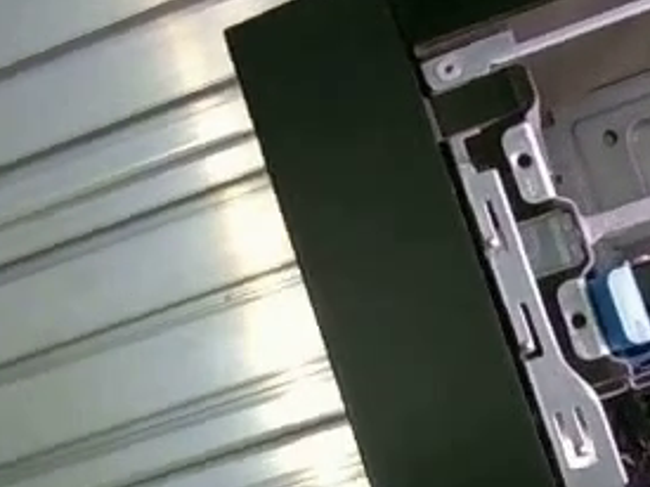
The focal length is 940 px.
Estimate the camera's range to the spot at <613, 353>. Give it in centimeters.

Approximately 19.3 cm

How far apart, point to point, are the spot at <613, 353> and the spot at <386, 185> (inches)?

Approximately 2.4 in

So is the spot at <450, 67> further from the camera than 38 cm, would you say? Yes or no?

No

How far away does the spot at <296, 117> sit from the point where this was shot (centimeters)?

Approximately 19.6 cm

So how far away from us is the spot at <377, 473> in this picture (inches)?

Approximately 7.3 in

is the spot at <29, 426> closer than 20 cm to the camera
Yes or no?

No

